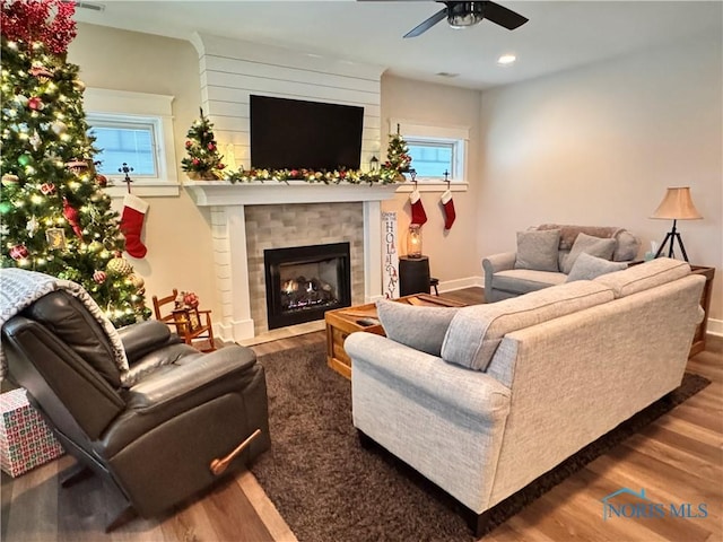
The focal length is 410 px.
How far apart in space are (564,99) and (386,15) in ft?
9.05

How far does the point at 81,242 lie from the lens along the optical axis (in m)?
2.73

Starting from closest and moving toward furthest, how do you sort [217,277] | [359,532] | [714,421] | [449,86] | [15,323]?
[15,323] < [359,532] < [714,421] < [217,277] < [449,86]

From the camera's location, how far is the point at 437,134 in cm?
536

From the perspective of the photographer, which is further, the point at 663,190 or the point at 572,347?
the point at 663,190

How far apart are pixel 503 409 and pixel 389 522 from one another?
73cm

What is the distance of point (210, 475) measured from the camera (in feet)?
6.15

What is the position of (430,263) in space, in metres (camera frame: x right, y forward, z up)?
(0.95, 5.66, 0.10)

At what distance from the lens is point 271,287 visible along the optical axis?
421 centimetres

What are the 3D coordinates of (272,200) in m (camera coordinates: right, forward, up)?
(-0.85, 3.99, 0.68)

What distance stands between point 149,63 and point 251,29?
912 millimetres

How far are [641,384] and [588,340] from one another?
0.79 m

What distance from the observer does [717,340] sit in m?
3.75

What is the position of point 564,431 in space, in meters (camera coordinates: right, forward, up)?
(0.89, 1.83, -0.71)

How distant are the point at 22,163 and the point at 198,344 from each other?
72.6 inches

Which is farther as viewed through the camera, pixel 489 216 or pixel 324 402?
pixel 489 216

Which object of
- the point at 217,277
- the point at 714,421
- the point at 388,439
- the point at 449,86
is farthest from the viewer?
the point at 449,86

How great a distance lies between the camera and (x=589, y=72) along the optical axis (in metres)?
4.56

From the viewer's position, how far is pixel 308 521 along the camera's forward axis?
69.1 inches

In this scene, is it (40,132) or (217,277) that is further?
(217,277)

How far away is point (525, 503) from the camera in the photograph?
1.84m

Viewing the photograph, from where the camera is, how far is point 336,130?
4246 millimetres

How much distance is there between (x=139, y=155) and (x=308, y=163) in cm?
151
